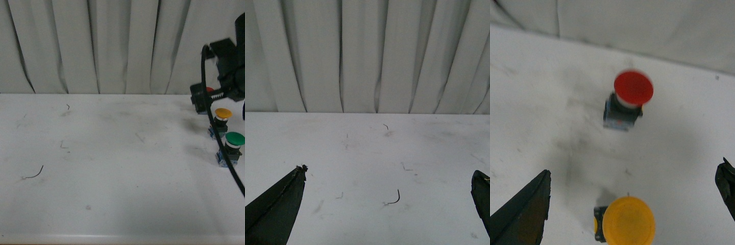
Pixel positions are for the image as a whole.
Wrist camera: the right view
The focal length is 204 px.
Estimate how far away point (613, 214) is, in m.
0.140
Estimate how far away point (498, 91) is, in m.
0.235
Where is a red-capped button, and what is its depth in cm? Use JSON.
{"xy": [633, 88], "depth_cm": 18.5}
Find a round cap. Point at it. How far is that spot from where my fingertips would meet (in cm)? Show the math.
Where the fingertips would meet: pixel (625, 170), depth ≈ 10.0 cm
Round cap: pixel (628, 221), depth ≈ 13.9 cm
Ahead = object depth − fingertip depth = 13.9 − 10.0 = 3.9 cm
Right of the fingertips ≈ 0.5 cm
Down from the fingertips ≈ 4.4 cm
Straight-line distance = √(ahead² + right² + down²) = √(3.9² + 0.5² + 4.4²) = 5.9 cm
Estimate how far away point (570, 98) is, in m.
0.251
